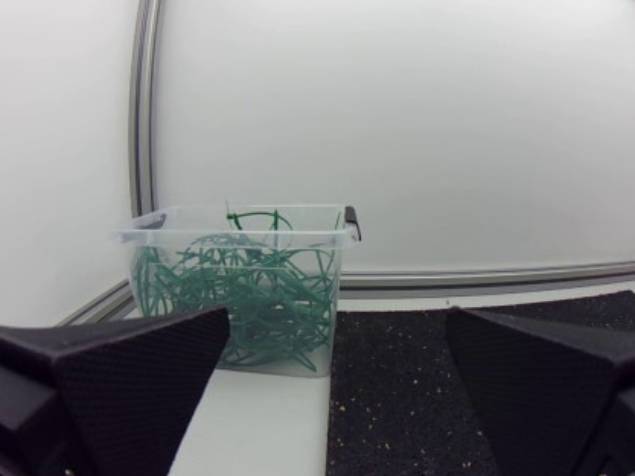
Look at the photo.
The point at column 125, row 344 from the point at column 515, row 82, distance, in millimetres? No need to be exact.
roughly 716 millimeters

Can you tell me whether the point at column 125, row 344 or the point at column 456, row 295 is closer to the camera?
the point at column 125, row 344

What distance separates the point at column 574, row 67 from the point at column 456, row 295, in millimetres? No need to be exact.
roughly 556 millimeters

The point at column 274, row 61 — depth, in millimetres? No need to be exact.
roughly 569 millimeters

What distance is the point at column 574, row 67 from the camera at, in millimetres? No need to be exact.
roughly 516 millimeters

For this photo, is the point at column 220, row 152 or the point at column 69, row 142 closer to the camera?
the point at column 69, row 142

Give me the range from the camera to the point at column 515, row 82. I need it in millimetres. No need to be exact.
roughly 541 millimeters

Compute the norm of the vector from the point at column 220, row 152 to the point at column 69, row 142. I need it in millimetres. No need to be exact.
roughly 283 millimeters

